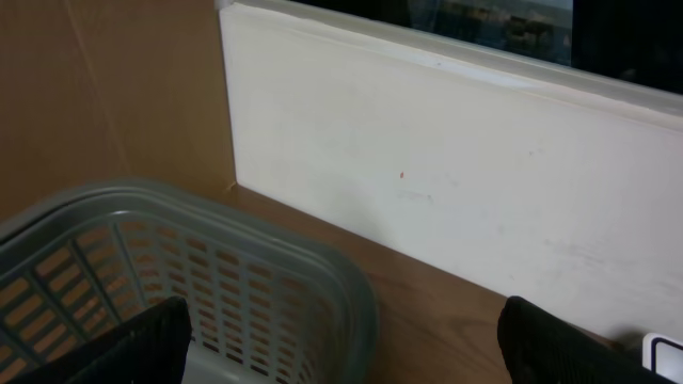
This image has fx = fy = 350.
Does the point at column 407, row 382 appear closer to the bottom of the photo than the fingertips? yes
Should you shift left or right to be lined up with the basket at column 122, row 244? left
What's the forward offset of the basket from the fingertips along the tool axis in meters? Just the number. 0.212
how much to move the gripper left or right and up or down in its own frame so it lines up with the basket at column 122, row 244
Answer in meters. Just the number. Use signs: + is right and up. -0.220, -0.124
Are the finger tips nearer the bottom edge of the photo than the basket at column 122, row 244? yes
